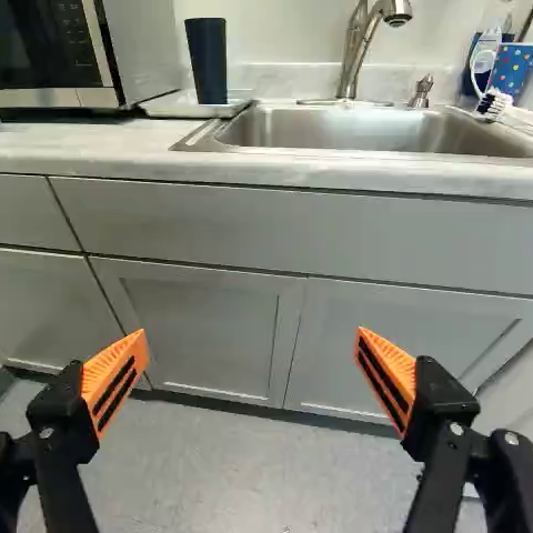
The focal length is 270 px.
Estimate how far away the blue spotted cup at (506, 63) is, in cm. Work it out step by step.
True size ≈ 8.2 cm
Opposite edges: (495, 58), (529, 74)
Apparent size = √((529 - 495)² + (74 - 58)²) = 38 px
Distance from the camera = focal length · true size / apparent size = 270 · 8.2 / 38 = 58.3 cm
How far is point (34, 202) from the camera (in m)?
0.474
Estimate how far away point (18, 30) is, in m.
0.472
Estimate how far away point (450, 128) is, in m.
0.645
